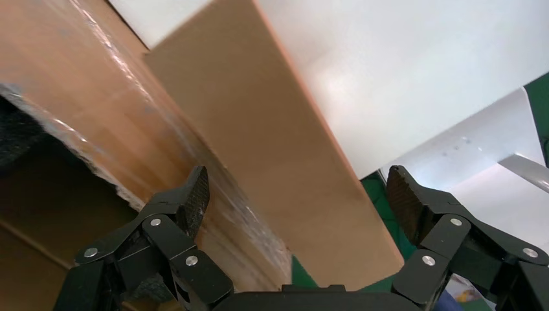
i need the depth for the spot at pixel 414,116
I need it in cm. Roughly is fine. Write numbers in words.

forty-one centimetres

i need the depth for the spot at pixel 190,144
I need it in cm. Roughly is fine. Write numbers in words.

thirty-one centimetres

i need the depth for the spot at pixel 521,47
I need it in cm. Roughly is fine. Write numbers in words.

thirty-seven centimetres

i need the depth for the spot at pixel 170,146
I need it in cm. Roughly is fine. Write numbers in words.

twenty-eight centimetres

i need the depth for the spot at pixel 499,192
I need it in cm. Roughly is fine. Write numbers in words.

seventy-six centimetres

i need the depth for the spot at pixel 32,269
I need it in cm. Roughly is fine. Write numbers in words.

forty-one centimetres

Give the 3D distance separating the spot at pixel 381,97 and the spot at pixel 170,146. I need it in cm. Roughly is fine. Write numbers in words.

twenty-nine centimetres

